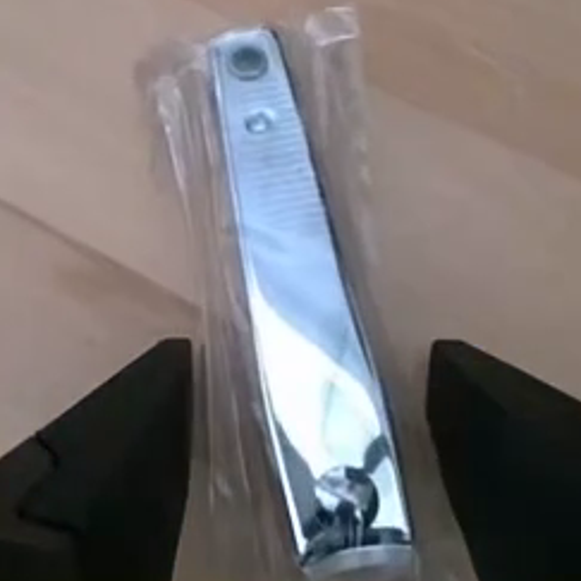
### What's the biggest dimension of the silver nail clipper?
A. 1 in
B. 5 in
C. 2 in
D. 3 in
D. 3 in

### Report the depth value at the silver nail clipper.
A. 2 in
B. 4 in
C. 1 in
B. 4 in

